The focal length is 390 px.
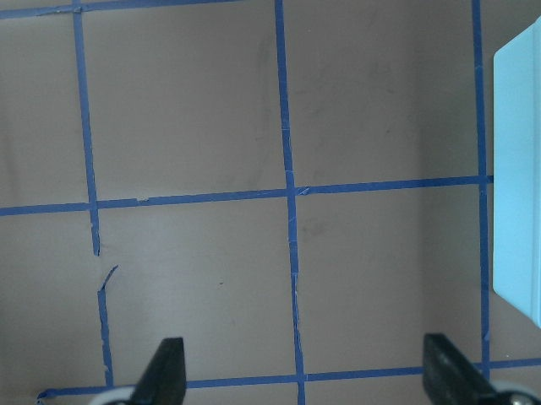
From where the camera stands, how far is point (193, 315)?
19.57 inches

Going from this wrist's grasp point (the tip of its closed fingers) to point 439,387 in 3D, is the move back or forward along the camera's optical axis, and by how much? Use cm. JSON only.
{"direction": "back", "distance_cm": 2.9}

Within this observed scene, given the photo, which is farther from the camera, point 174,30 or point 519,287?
point 174,30

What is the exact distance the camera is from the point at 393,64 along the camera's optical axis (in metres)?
0.47

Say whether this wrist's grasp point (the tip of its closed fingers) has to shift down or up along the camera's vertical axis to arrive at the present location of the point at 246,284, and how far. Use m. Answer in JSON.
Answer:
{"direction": "down", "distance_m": 0.047}

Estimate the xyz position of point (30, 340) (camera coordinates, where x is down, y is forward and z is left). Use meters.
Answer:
(0.181, 0.499, 0.315)

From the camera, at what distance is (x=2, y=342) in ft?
1.64

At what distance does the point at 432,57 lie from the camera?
472 mm

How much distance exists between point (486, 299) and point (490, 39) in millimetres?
322

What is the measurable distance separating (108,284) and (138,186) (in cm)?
13.1

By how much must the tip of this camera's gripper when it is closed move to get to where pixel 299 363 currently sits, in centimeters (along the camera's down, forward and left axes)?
(15.0, 34.2, -2.0)

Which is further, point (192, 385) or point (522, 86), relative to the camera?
point (192, 385)

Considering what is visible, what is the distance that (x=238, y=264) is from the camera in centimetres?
49.2

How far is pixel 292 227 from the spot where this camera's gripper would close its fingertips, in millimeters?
330

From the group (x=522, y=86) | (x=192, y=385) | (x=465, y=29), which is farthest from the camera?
(x=192, y=385)

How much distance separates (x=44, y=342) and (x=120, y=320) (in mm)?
104

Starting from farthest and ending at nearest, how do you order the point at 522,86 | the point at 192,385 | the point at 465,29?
the point at 192,385, the point at 465,29, the point at 522,86

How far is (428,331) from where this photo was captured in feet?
1.63

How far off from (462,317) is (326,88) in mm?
337

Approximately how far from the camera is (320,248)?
0.49m

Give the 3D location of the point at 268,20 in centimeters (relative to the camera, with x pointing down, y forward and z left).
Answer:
(-21.6, 46.9, 0.9)

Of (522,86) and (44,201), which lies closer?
(522,86)

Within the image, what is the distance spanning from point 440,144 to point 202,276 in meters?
0.34

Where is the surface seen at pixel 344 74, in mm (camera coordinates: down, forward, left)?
(-152, 474, -83)

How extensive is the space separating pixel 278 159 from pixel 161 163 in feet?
0.48

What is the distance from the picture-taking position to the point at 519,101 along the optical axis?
0.42 metres

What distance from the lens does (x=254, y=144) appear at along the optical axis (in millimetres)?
481
